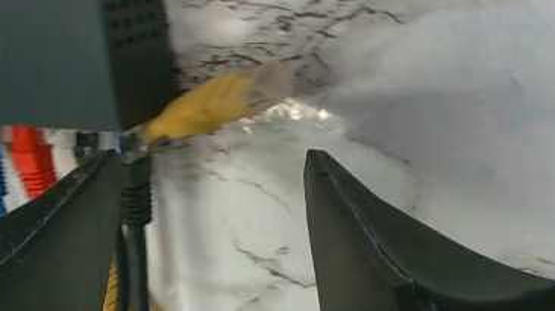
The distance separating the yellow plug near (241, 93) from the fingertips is 0.027 metres.
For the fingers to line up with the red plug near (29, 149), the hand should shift 0.063 metres to the left.
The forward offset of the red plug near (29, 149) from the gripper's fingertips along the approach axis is 0.033 metres.
